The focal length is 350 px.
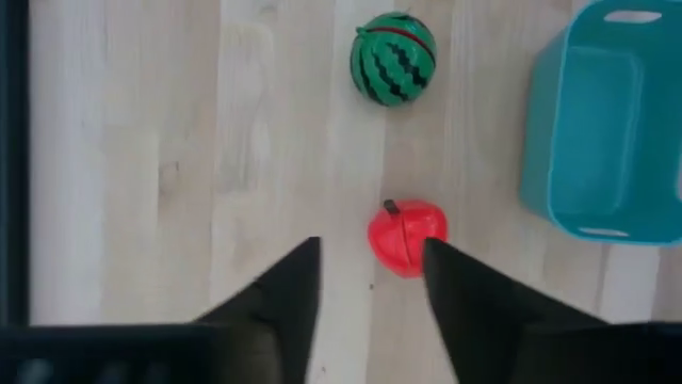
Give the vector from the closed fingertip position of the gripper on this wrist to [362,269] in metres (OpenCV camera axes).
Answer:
(0.005, 0.041, 0.173)

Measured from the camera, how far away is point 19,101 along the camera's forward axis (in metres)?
0.277

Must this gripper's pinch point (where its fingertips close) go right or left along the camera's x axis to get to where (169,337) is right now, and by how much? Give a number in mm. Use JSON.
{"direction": "left", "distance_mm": 28}

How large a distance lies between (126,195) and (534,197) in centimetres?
32.1

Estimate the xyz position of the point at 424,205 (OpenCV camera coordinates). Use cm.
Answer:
(5.8, 0.7, 25.0)

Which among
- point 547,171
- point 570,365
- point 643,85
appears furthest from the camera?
point 643,85

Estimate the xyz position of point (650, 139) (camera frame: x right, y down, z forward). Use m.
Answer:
(0.232, -0.042, 0.258)

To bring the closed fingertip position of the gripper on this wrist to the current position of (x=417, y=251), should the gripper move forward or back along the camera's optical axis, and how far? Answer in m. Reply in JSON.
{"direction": "forward", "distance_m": 0.128}

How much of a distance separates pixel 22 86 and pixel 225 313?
34.1 cm

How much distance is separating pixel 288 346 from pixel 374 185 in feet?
0.716

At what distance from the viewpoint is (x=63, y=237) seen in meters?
0.287

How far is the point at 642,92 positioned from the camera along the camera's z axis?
0.264 meters

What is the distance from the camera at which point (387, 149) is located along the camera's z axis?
276mm

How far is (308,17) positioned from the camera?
27.1cm

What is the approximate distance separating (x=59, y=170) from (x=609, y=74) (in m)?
0.449

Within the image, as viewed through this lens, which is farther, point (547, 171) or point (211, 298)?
point (211, 298)

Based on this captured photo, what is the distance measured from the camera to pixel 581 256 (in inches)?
10.89

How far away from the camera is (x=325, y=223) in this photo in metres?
0.281

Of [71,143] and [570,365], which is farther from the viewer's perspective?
[71,143]

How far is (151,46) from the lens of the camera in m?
0.275

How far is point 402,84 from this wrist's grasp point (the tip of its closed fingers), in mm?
150

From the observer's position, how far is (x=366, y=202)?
0.279 m

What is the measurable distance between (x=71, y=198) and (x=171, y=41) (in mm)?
155

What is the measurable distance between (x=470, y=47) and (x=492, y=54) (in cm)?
1.9

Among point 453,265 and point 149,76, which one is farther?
point 149,76

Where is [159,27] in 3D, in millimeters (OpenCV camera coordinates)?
(-148, -135, 274)

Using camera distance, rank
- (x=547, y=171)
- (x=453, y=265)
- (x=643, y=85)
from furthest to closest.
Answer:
(x=643, y=85)
(x=547, y=171)
(x=453, y=265)
